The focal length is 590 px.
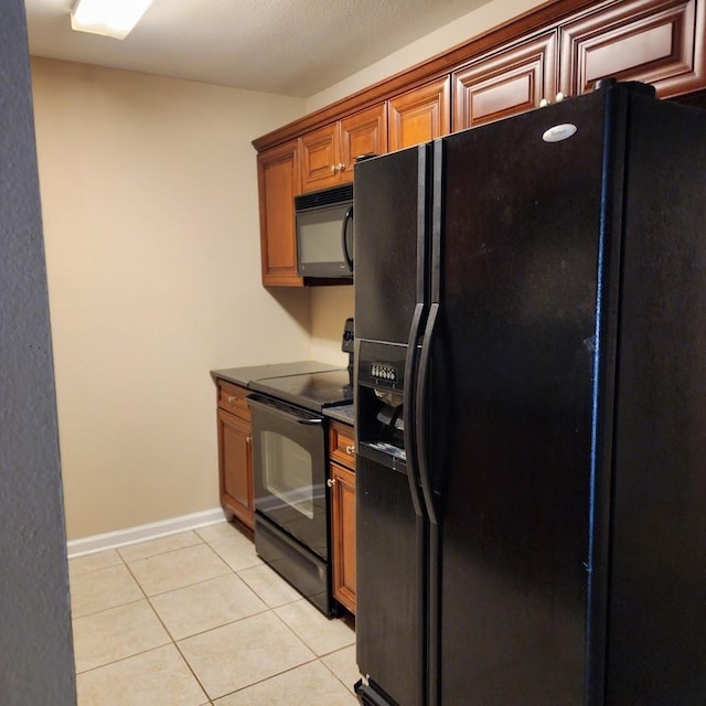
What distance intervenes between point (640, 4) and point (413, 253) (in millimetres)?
813

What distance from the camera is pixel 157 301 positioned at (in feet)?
10.6

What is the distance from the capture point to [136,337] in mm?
3189

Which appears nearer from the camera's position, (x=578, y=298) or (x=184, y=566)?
(x=578, y=298)

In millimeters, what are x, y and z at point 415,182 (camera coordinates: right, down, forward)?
(165, -450, 1561)

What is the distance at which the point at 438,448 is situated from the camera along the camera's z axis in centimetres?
155

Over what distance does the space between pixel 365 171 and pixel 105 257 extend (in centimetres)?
186

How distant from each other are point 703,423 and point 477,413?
0.53 metres

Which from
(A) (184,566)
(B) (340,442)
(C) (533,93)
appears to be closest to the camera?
(C) (533,93)

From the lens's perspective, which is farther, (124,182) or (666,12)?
(124,182)

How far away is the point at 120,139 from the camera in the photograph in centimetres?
305

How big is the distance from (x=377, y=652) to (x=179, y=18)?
2515 mm

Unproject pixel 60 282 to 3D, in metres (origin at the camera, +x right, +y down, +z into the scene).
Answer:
(-1.47, -0.35, 2.96)

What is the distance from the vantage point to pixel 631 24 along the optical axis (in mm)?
1480

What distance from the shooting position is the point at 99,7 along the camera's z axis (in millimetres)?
2211

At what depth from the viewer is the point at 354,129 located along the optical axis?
102 inches

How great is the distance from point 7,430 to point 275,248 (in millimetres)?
2916

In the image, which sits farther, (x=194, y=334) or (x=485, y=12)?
(x=194, y=334)

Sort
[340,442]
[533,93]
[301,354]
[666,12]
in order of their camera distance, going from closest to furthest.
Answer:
1. [666,12]
2. [533,93]
3. [340,442]
4. [301,354]

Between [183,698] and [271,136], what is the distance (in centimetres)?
263

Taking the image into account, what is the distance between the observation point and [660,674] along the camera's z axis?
138 centimetres

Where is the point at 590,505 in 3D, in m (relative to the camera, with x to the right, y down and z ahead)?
(0.49, 0.31, 1.21)

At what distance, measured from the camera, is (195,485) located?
345 centimetres
